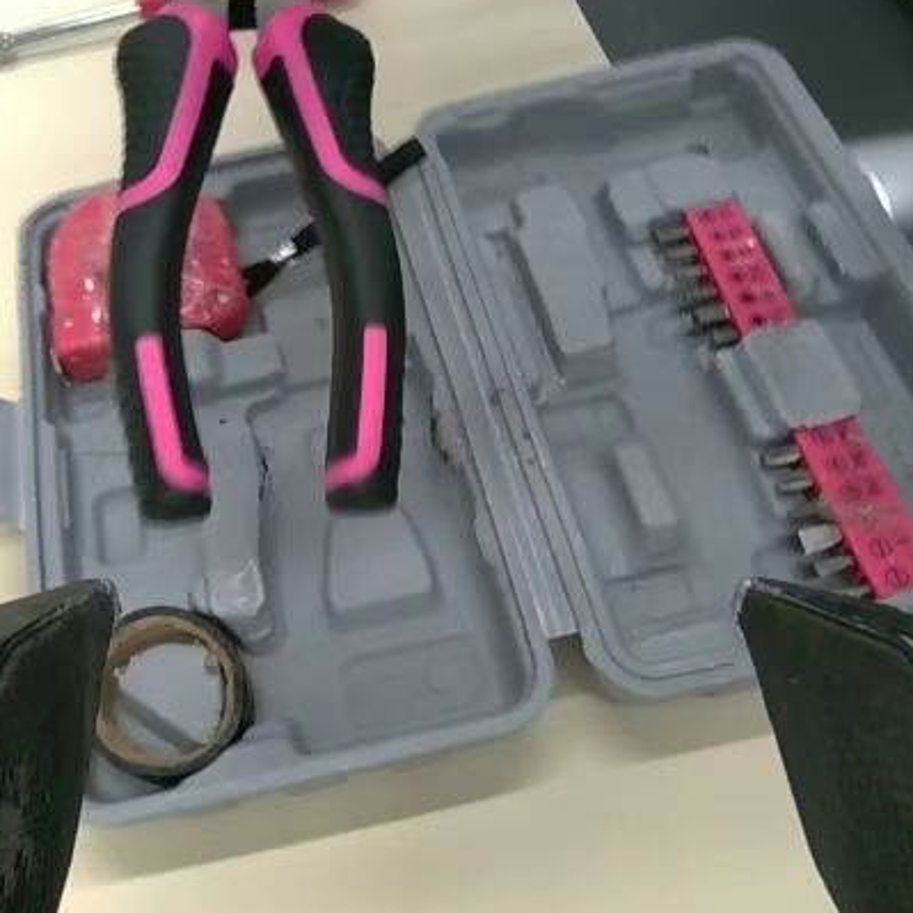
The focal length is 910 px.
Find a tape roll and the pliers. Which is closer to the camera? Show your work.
Tape roll: pixel (152, 628), depth ≈ 22.1 cm
Pliers: pixel (177, 60), depth ≈ 16.1 cm
Comparison: 16.1 < 22.1
Closer: pliers
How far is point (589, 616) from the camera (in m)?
0.203
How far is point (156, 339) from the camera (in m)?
0.145
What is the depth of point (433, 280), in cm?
25.3
